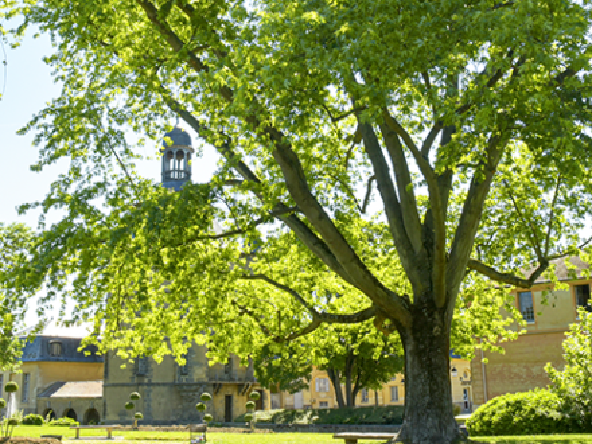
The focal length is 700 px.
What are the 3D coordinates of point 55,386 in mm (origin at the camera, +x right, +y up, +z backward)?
(-19015, -13060, -53970)

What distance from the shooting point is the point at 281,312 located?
16312 millimetres

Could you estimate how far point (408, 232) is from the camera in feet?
41.4

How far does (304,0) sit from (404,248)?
478 cm

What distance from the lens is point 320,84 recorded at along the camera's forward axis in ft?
32.7

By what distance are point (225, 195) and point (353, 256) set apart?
113 inches

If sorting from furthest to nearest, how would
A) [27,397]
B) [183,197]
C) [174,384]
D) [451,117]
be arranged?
[27,397] → [174,384] → [183,197] → [451,117]

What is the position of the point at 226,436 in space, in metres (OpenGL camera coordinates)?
(-2.13, -6.56, -21.17)

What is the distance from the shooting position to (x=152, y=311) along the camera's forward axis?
16.0 meters

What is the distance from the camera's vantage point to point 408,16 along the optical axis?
9518 millimetres

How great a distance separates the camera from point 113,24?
514 inches

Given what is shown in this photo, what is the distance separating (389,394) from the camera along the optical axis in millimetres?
67082

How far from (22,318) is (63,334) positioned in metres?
31.5

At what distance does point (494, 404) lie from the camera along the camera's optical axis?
20.8m

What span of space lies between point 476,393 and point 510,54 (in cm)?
3114

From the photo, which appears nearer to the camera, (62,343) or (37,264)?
(37,264)

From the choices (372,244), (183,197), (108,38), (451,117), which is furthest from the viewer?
(372,244)

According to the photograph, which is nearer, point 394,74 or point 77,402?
point 394,74

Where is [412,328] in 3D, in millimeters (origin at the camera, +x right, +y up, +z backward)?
(2024, -1873, -12357)

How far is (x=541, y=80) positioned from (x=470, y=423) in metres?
13.8

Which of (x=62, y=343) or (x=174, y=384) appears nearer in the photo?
(x=174, y=384)

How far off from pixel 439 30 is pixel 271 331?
8.52m

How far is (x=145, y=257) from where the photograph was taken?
11942 millimetres
